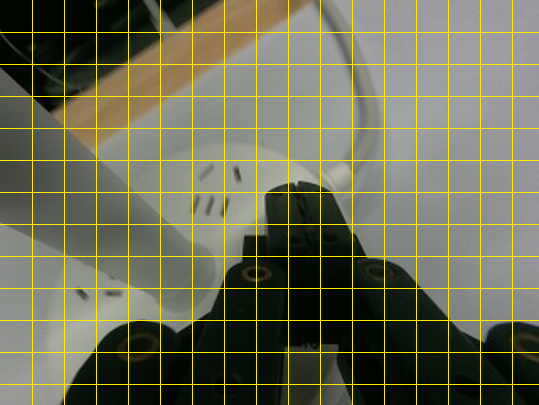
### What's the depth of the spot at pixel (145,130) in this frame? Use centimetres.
By my estimate, the spot at pixel (145,130) is 21.6 cm from the camera.

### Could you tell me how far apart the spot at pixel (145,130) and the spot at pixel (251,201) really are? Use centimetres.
From the spot at pixel (145,130) to the spot at pixel (251,201) it is 11.5 cm.

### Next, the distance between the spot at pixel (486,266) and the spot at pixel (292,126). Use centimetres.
Taking depth into account, the spot at pixel (486,266) and the spot at pixel (292,126) are 10.4 cm apart.

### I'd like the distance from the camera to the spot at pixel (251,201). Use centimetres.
The distance from the camera to the spot at pixel (251,201) is 13.3 cm.

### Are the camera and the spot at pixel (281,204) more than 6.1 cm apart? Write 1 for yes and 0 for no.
1

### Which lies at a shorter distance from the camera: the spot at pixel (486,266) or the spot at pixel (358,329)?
Between the spot at pixel (486,266) and the spot at pixel (358,329), the one closer to the camera is the spot at pixel (358,329).

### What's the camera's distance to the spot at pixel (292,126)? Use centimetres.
The range from the camera to the spot at pixel (292,126) is 18.4 cm.

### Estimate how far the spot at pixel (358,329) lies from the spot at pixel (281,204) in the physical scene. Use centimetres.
The vector from the spot at pixel (281,204) to the spot at pixel (358,329) has a length of 3.9 cm.

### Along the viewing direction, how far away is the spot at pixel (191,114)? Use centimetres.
The image puts the spot at pixel (191,114) at a depth of 21.1 cm.

